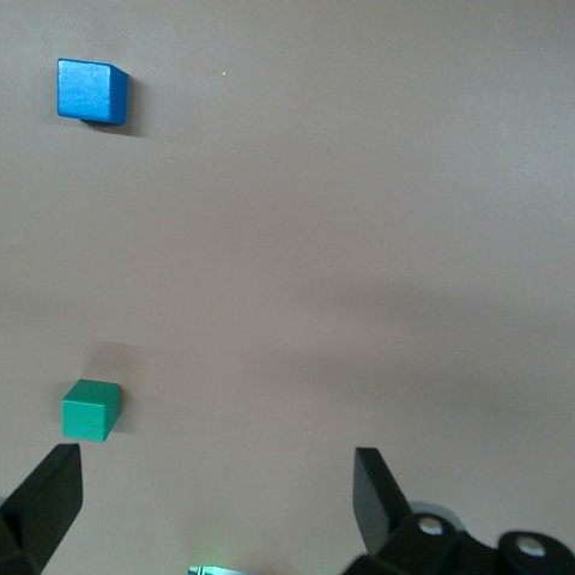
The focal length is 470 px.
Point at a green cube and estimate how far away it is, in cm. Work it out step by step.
Position in the image: (91, 411)
Edge pixels: (86, 440), (93, 381)
Size in the image = √((93 - 86)² + (440 - 381)²) = 59 px
True size ≈ 6.7 cm
Distance from the camera = focal length × true size / size in the image = 470 × 6.7 / 59 = 53.4 cm
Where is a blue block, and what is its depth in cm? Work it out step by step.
Position in the image: (91, 91)
Edge pixels: (57, 88), (127, 95)
Size in the image = √((127 - 57)² + (95 - 88)²) = 70 px
True size ≈ 6.4 cm
Distance from the camera = focal length × true size / size in the image = 470 × 6.4 / 70 = 43.0 cm
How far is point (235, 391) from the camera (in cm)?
55.0
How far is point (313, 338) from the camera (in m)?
0.528
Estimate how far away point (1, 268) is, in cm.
51.6
